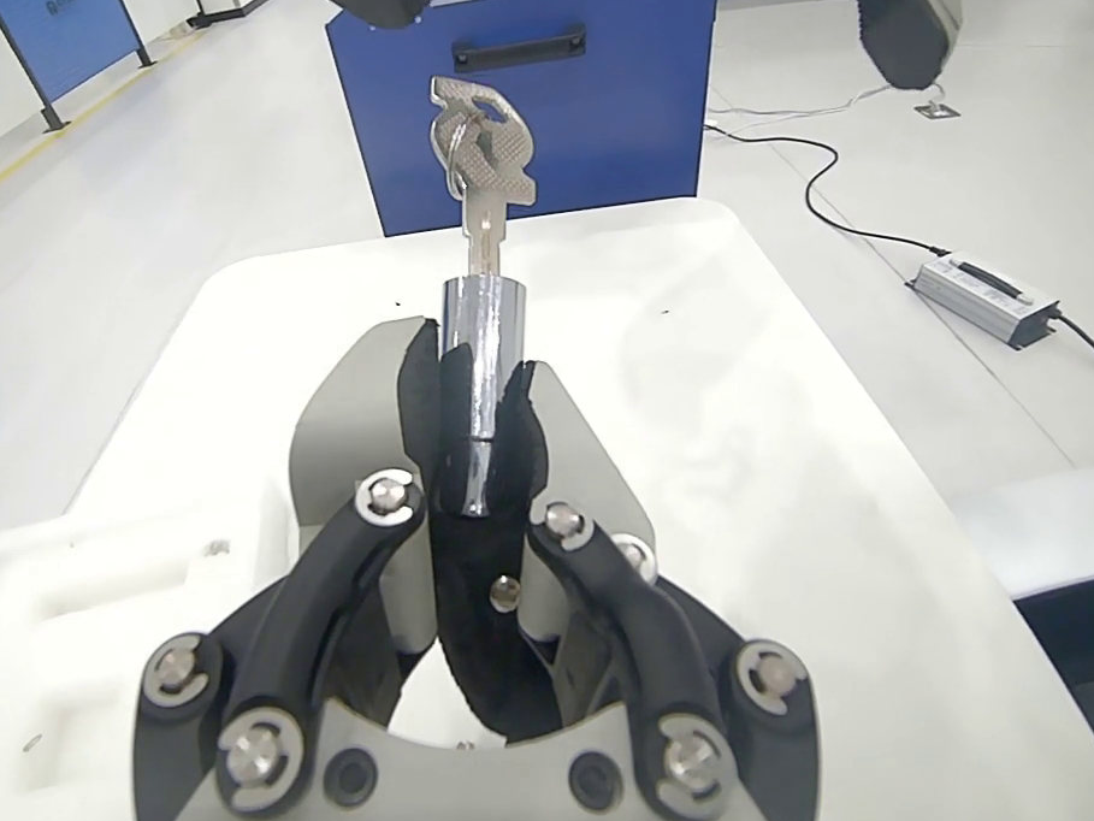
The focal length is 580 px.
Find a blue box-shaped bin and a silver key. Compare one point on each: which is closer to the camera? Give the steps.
Blue box-shaped bin: pixel (587, 25), depth ≈ 58.4 cm
Silver key: pixel (480, 140), depth ≈ 14.0 cm
Depths: 14.0 < 58.4
Closer: silver key
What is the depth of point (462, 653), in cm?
11.0
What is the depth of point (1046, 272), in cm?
133.5
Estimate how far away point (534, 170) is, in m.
0.69
